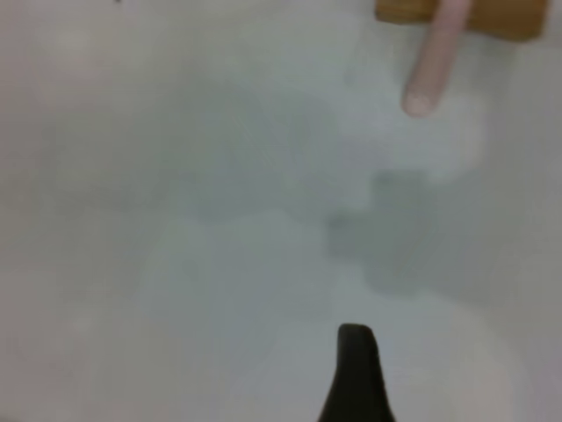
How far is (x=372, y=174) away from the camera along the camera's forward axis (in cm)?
25.2

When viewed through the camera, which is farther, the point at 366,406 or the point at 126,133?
the point at 126,133

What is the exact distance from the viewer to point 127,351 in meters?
0.293

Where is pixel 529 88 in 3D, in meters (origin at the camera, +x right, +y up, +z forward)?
(0.110, 0.055, 0.234)

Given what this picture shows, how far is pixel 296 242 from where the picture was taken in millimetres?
265

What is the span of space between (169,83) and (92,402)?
18.2 cm

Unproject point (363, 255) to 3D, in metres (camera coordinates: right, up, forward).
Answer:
(0.042, -0.019, 0.260)

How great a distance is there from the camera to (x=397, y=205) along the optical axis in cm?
25.2

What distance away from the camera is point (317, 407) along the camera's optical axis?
0.279m

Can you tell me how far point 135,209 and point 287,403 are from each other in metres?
0.129

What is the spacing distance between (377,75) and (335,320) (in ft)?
0.394

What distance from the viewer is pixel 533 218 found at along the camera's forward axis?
0.795ft

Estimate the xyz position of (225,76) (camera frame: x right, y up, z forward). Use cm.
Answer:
(-2.4, 6.7, 25.7)

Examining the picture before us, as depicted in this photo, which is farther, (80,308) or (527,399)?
(80,308)

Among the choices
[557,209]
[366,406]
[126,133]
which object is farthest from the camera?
[126,133]

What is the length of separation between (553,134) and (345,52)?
0.098 meters

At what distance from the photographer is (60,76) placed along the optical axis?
0.271 meters

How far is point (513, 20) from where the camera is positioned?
0.207 metres

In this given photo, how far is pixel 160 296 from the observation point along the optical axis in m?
0.284

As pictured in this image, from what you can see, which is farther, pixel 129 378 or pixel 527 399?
pixel 129 378

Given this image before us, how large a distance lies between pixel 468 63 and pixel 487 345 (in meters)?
0.131

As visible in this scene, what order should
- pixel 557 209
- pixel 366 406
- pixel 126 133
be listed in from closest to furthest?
pixel 366 406 < pixel 557 209 < pixel 126 133

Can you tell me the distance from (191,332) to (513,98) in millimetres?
193
